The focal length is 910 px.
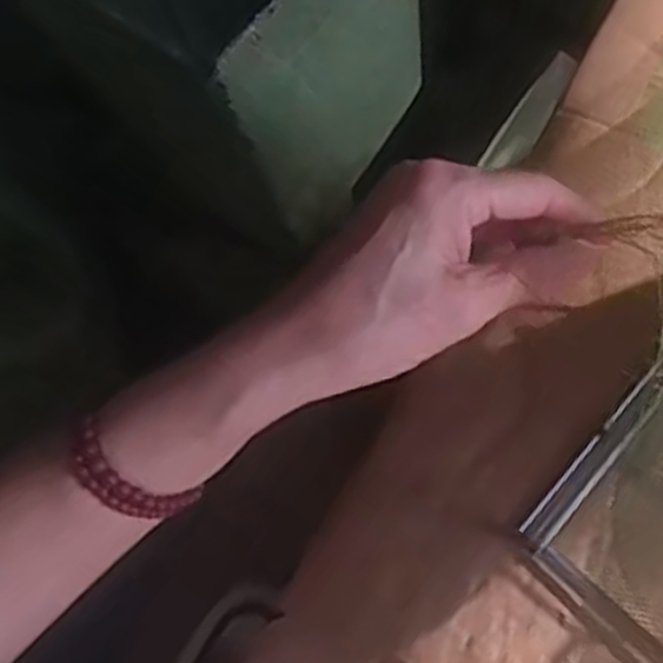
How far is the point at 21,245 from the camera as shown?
52.5 centimetres

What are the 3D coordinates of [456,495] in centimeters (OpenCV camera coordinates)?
(5.9, 7.6, 43.1)

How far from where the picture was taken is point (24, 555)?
13.33 inches

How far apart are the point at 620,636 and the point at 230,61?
0.296 meters

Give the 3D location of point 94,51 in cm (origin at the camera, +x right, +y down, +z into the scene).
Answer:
(-12.4, -14.8, 48.2)

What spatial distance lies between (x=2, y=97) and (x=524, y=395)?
293 millimetres

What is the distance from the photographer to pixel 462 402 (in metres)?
0.439

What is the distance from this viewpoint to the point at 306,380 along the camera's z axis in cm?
31.2

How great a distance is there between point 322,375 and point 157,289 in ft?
1.031

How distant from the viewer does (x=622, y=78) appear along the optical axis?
1.537 ft

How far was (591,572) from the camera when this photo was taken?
0.413m

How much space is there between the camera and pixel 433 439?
0.439m

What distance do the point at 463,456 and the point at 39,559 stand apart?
0.189m

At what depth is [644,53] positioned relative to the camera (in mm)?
469

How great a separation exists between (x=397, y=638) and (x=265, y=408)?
16.2 centimetres

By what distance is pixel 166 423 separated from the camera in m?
0.323

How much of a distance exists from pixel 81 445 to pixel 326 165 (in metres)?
0.207

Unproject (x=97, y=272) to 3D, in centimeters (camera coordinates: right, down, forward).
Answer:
(-14.2, -3.7, 57.2)
